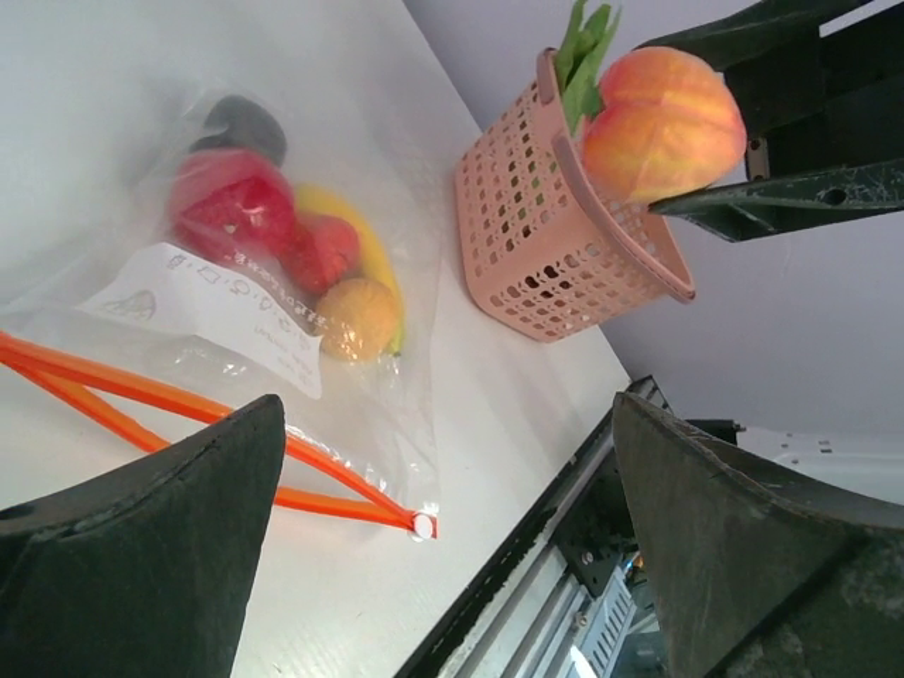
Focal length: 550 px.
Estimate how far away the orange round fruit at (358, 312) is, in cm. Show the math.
Physical span: about 5.9 cm
Endpoints: (358, 278), (358, 360)
Span in pixels = 360 - 278 = 82 px
Depth = focal length * physical span / span in pixels = 550 * 5.9 / 82 = 39.6 cm
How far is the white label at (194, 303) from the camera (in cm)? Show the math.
Physical span: about 11.2 cm
Endpoints: (118, 274), (318, 350)
Span in pixels = sqrt((318 - 118)^2 + (350 - 274)^2) = 214 px
Depth = focal length * physical span / span in pixels = 550 * 11.2 / 214 = 28.8 cm
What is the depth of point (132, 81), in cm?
38.8
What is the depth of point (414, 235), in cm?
55.4
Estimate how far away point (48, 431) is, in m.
0.261
